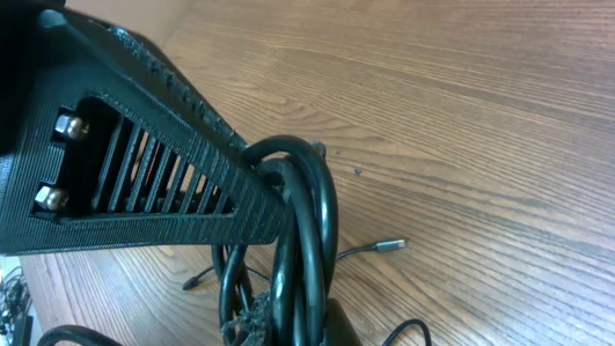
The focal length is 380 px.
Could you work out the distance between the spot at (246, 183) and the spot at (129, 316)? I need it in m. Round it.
Close to 0.54 meters.
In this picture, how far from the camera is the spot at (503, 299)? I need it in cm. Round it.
Close to 32 centimeters.
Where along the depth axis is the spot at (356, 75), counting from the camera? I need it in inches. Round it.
Looks like 21 inches.
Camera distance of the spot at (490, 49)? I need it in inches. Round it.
Somewhere near 17 inches.
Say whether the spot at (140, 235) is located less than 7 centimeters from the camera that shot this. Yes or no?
no
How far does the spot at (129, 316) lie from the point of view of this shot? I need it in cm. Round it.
55 centimeters from the camera.
